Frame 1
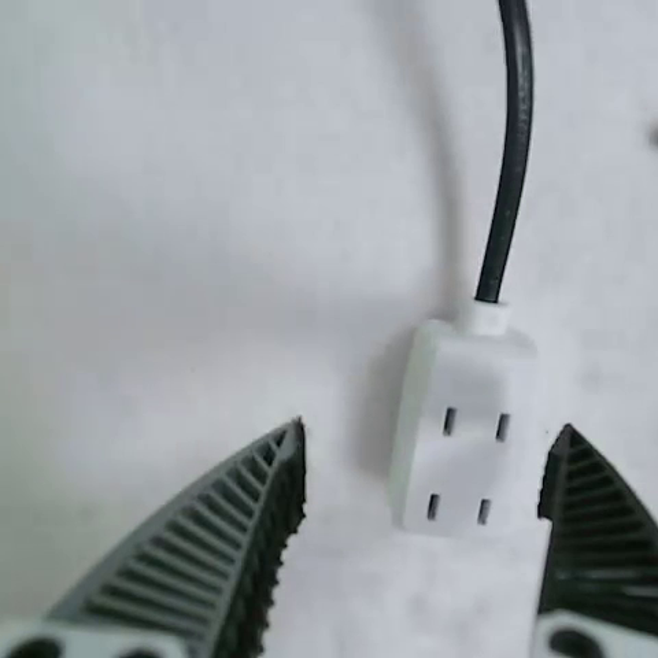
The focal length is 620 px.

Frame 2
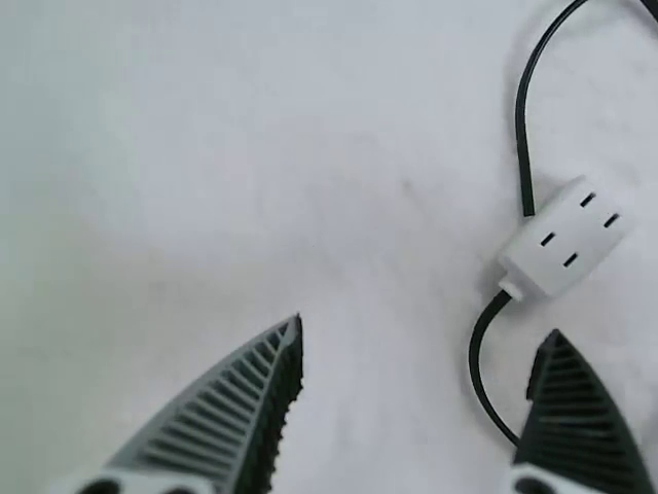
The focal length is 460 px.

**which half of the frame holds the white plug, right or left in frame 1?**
right

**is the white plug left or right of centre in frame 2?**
right

